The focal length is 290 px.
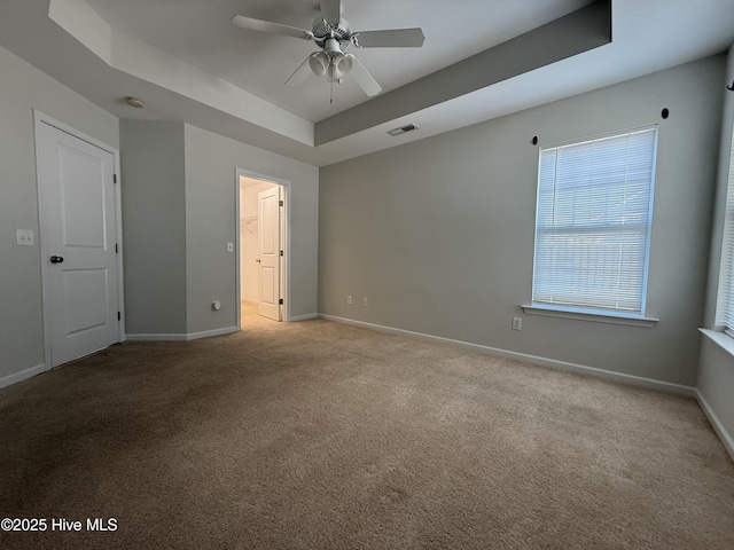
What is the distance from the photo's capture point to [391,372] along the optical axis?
265 centimetres

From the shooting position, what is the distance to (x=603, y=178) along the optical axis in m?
2.58

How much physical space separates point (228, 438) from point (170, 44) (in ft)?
10.5

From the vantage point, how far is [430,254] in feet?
12.0

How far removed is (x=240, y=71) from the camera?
2.88 metres

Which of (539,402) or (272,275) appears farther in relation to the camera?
(272,275)

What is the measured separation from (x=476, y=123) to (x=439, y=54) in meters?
0.92

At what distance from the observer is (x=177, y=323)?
352cm

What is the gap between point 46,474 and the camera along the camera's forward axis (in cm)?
135

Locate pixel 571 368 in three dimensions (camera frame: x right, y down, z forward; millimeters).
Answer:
(1931, 882, 2727)

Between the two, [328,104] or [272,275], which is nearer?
[328,104]

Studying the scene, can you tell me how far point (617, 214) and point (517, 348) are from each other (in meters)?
1.52

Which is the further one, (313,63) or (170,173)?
(170,173)

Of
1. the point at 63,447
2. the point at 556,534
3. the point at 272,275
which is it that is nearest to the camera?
the point at 556,534

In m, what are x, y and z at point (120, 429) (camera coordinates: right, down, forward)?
(-1.47, 0.92, 1.72)

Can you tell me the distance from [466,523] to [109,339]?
12.8ft

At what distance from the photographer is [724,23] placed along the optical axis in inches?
71.6

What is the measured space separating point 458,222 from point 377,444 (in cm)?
259

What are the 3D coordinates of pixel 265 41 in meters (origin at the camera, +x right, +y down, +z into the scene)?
(-0.86, -1.97, 2.44)

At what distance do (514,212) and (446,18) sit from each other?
1803 millimetres

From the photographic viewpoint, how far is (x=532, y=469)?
4.79 ft

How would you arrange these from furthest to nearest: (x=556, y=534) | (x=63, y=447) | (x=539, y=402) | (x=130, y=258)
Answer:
(x=130, y=258) > (x=539, y=402) > (x=63, y=447) > (x=556, y=534)

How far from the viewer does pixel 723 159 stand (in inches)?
80.4
